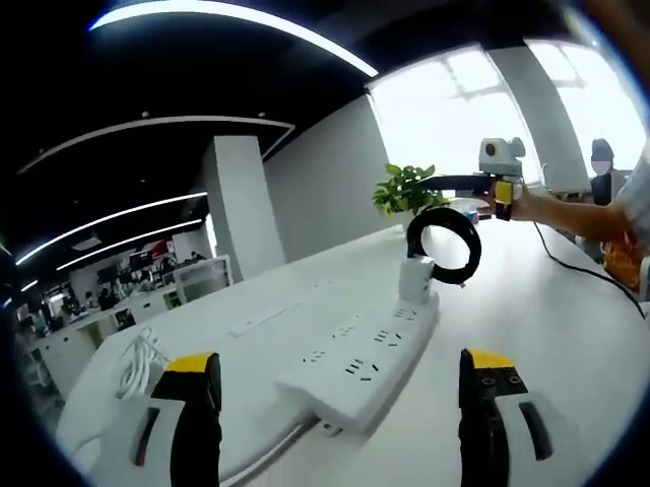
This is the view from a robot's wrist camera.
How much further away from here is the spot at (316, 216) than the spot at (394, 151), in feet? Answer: 2.8
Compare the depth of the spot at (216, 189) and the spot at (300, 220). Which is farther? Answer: spot at (300, 220)
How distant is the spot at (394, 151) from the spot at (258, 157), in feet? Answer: 6.5
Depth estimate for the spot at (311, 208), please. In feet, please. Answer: 10.4
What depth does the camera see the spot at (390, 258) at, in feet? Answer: 2.1
